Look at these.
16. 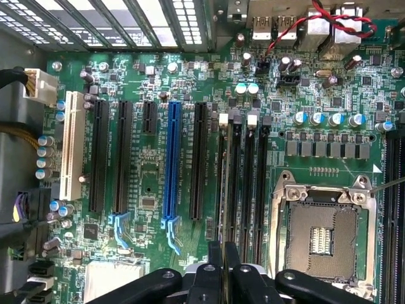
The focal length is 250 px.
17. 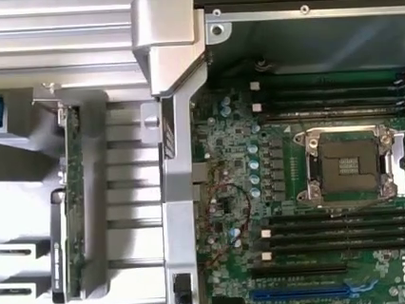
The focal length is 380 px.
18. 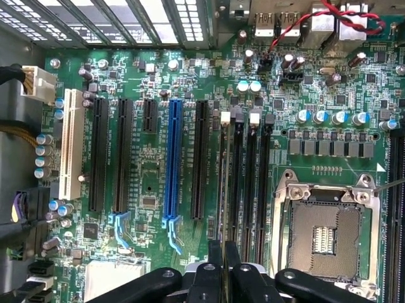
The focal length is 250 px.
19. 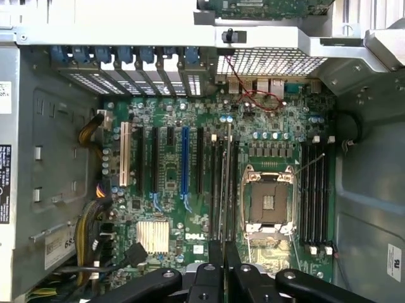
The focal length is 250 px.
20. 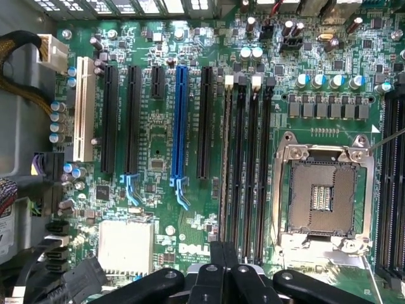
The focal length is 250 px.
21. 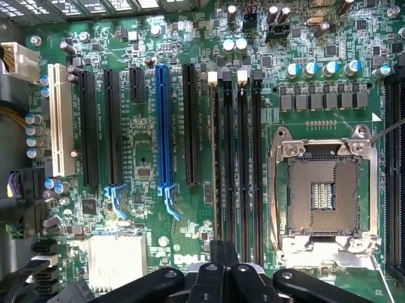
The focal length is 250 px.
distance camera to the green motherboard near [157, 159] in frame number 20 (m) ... 0.213
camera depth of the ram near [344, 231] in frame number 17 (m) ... 0.355
